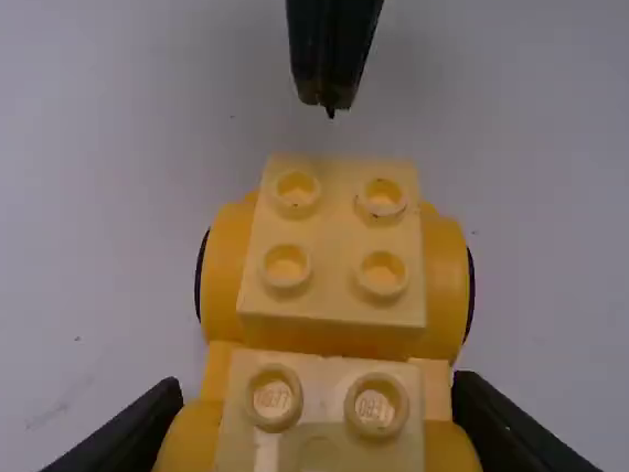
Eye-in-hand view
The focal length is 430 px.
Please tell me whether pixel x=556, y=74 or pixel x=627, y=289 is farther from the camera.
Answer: Pixel x=556, y=74
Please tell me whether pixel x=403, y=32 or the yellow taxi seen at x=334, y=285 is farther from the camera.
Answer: Pixel x=403, y=32
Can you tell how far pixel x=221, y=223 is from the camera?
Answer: 9.3 centimetres
